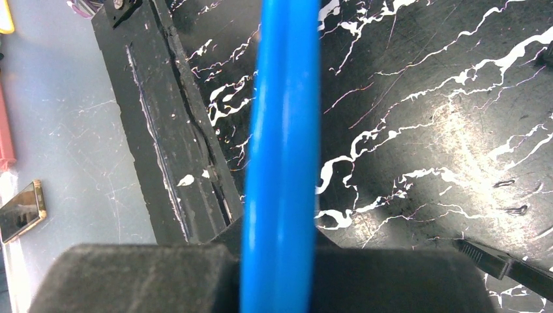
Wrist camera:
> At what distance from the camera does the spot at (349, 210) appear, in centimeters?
27 centimeters.
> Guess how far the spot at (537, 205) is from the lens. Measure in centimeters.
20 centimeters.
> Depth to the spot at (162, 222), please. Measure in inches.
15 inches.
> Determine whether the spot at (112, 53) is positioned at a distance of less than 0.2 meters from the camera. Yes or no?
No.
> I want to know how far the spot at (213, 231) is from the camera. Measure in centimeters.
34 centimeters.
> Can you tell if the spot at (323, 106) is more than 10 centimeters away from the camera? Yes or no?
Yes.
